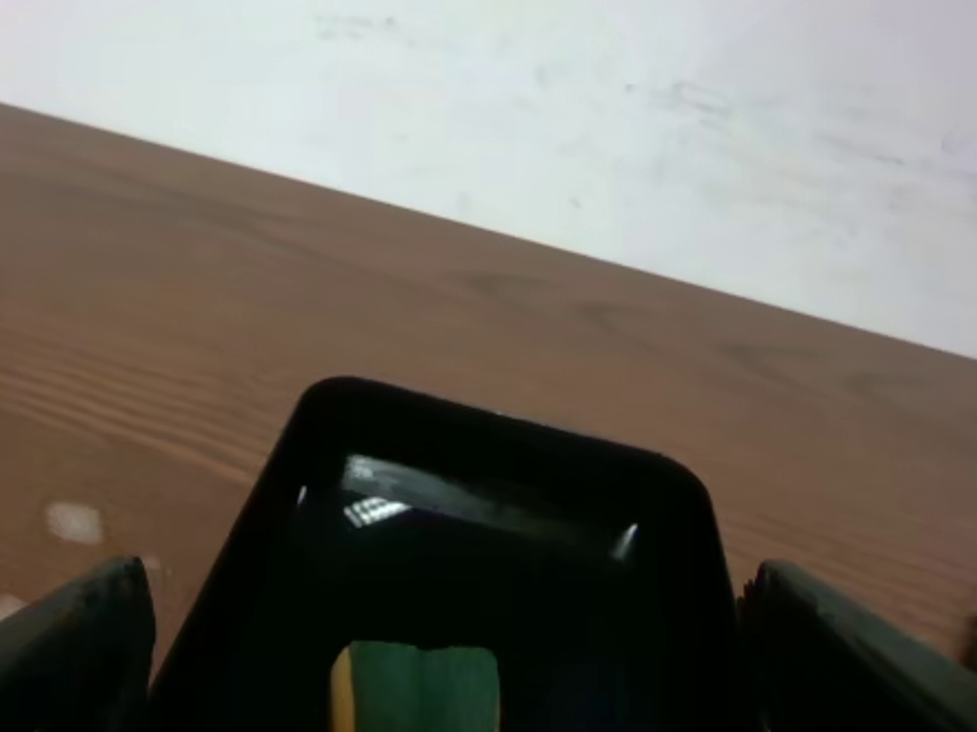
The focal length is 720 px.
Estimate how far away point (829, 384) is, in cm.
54.5
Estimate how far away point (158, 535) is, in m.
0.295
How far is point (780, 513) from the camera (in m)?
0.404
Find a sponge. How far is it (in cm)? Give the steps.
Position in the image: (414, 693)
Edges: (351, 690), (498, 690)
Apparent span = 498 - 351 = 147 px
Real span ≈ 4.9 cm
Depth = focal length × real span / apparent span = 720 × 4.9 / 147 = 24.0 cm
